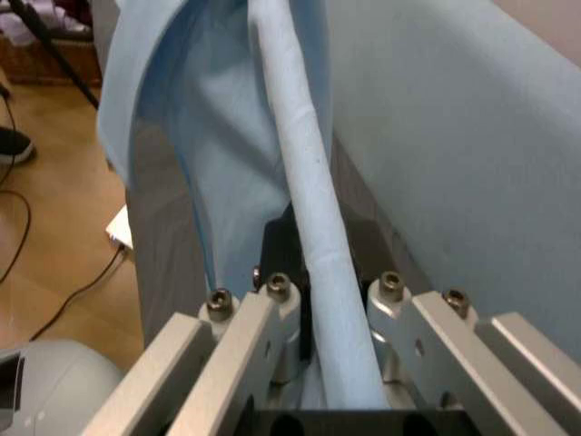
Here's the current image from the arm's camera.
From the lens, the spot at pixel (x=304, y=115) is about 0.118 metres away.
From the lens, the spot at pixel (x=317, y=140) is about 0.116 metres away.
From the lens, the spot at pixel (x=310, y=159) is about 0.113 metres away.
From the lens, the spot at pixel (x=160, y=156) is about 0.681 metres away.
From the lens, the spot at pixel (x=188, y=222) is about 0.610 metres away.
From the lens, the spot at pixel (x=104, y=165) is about 1.169 metres away.
